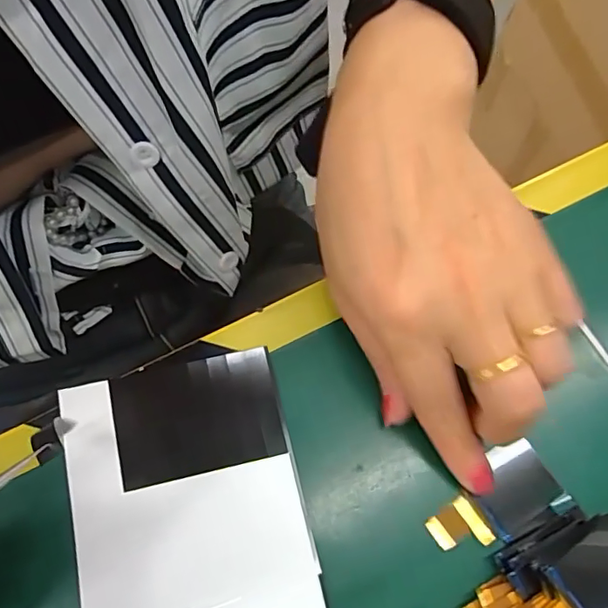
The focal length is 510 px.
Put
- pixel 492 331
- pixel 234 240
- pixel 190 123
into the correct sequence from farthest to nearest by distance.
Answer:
1. pixel 234 240
2. pixel 190 123
3. pixel 492 331

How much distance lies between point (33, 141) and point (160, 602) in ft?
0.711

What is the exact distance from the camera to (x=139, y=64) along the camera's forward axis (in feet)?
0.672

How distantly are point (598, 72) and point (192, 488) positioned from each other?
912 mm

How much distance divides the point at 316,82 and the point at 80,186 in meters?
0.145

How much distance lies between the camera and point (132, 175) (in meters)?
0.241

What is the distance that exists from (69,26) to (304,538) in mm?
202

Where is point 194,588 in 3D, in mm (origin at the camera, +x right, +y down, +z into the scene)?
(-40, 104, 176)

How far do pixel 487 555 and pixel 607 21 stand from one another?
0.887m

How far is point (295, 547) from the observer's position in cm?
18.0

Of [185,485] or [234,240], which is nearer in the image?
[185,485]

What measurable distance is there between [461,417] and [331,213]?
0.286 feet

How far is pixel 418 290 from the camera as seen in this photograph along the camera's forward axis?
163mm

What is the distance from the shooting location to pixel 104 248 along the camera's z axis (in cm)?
28.4

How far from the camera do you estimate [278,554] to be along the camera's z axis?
180 millimetres

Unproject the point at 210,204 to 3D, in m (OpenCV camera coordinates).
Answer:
(-0.048, -0.050, 0.267)

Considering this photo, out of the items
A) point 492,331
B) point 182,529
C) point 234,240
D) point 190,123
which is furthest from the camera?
point 234,240

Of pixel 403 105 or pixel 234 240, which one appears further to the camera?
pixel 234 240

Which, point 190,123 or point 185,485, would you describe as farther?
point 190,123

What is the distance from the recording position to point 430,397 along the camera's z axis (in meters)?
0.176

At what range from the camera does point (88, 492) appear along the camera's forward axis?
0.184m

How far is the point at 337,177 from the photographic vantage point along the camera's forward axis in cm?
19.0

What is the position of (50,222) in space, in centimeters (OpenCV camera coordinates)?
(-13.0, -4.1, 26.3)
